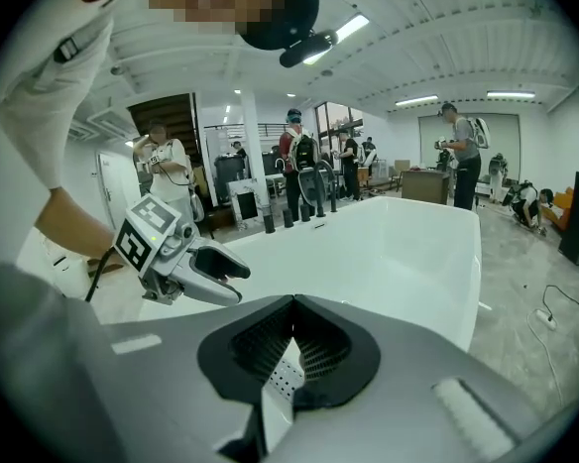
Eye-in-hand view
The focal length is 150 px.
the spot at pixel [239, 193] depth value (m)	2.182
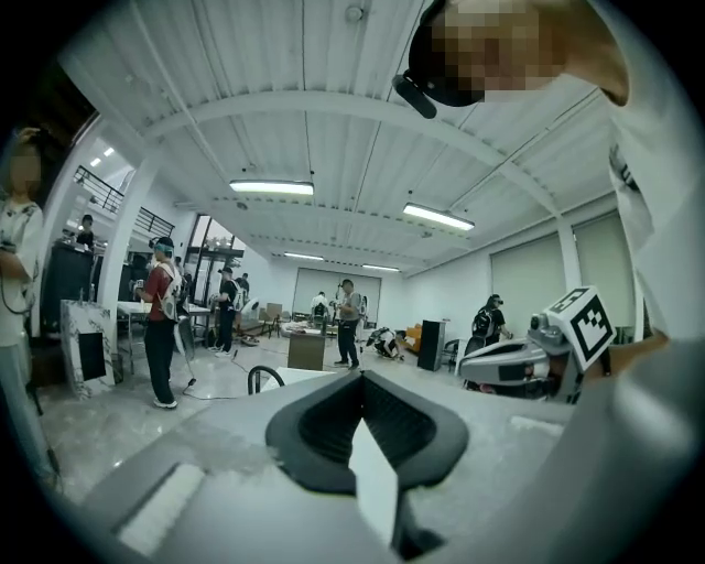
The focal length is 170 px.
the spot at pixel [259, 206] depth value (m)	2.637
